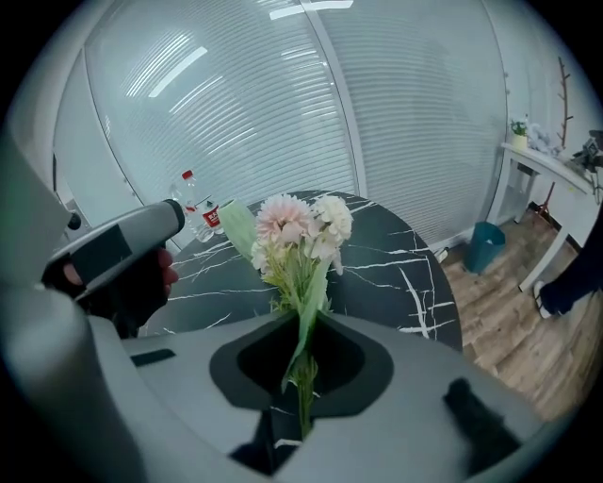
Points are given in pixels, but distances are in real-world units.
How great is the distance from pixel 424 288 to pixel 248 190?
2.149 ft

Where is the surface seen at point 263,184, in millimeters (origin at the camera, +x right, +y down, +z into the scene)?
(-170, -237, 573)

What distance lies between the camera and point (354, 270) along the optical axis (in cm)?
19.2

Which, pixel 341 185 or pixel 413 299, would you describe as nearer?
pixel 413 299

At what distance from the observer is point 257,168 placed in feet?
1.731

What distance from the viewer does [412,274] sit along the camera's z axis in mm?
155

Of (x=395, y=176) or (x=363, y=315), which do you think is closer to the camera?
(x=363, y=315)

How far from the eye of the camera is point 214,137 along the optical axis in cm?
42.9

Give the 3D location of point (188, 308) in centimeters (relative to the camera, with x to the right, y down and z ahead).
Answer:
(-23.2, 14.0, 22.7)

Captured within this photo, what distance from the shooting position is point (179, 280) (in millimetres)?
322

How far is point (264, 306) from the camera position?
190mm

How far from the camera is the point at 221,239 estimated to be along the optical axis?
42.0cm

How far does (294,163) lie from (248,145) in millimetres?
194

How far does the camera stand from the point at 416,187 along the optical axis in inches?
22.15

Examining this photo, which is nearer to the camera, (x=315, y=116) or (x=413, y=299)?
(x=413, y=299)

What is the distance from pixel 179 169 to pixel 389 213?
81.4 centimetres

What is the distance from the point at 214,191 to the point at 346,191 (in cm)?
60.4
